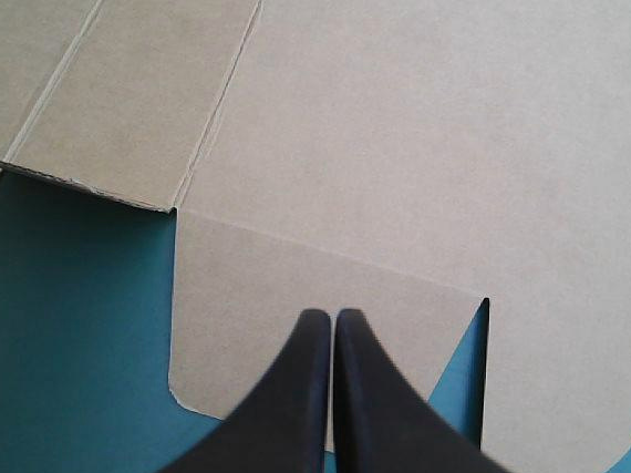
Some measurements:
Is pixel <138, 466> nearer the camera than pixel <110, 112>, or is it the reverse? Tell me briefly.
Comparing how far pixel <138, 466> and pixel <110, 112> are from the camera, the nearer is pixel <138, 466>.
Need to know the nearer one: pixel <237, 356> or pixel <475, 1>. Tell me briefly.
Comparing pixel <237, 356> and pixel <475, 1>, the smaller distance from the camera belongs to pixel <237, 356>.
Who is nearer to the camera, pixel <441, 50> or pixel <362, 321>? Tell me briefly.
From the camera's viewpoint, the closer of pixel <441, 50> and pixel <362, 321> is pixel <362, 321>.
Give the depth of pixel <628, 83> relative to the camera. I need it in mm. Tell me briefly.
The range from the camera to pixel <628, 83> is 368 millimetres.
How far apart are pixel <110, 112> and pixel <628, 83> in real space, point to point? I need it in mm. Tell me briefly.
The real-world distance between pixel <110, 112> and pixel <628, 83> is approximately 340 millimetres.
